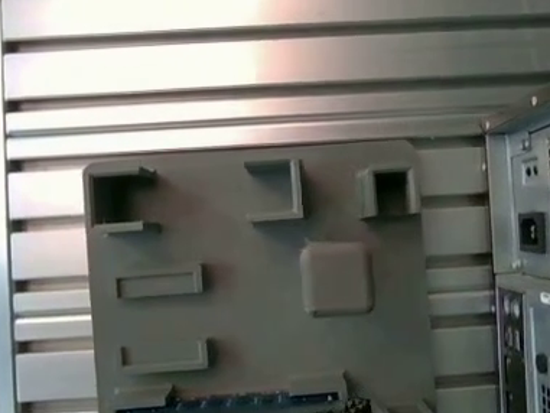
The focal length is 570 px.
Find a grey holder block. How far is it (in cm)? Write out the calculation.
Position in the image: (390, 194)
Edge pixels: (358, 194), (417, 189)
Span in pixels = sqrt((417 - 358)^2 + (194 - 189)^2) = 59 px
Actual span: about 3.5 cm
Depth = focal length * actual span / span in pixels = 570 * 3.5 / 59 = 33.8 cm
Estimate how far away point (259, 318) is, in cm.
36.9
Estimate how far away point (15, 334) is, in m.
0.37
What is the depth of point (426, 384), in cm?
37.2
